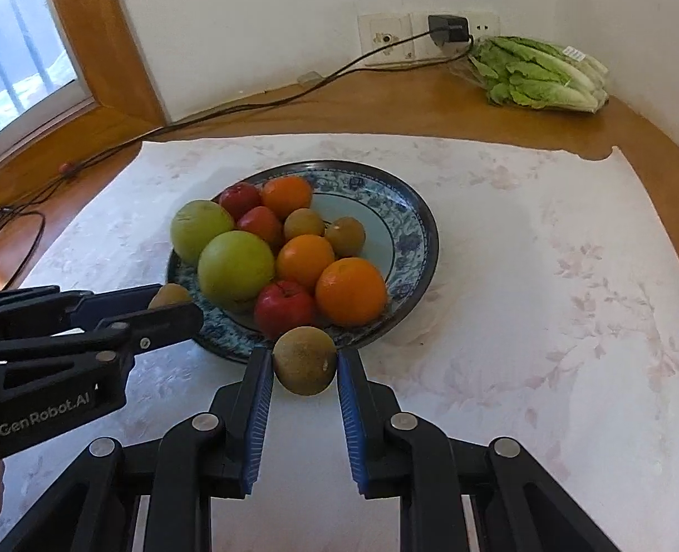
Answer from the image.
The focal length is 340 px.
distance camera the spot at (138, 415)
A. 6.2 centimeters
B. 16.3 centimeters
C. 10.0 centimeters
B
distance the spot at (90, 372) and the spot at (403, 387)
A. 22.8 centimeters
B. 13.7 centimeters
B
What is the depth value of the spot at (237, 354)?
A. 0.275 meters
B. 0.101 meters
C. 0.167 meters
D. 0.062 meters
C
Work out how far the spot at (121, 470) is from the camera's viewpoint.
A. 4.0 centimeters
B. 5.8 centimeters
B
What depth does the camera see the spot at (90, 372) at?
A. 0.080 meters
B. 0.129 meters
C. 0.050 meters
A
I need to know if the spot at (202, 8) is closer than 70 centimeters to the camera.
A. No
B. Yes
B
